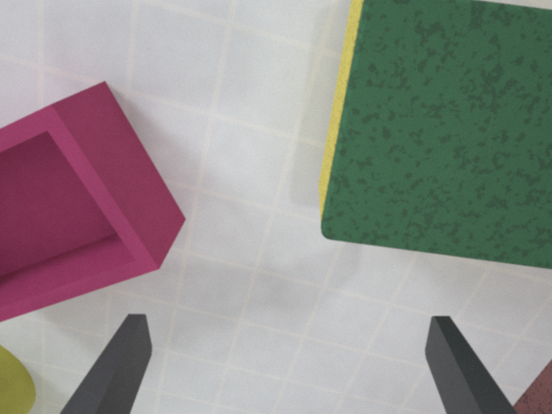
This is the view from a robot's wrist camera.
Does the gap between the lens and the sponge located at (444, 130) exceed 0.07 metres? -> yes
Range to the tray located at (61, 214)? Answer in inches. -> approximately 6.9 inches
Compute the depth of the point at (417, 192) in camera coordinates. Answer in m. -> approximately 0.123 metres
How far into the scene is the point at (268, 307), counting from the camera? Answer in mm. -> approximately 196 millimetres
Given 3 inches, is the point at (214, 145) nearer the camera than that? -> no
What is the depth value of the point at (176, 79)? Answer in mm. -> approximately 150 millimetres
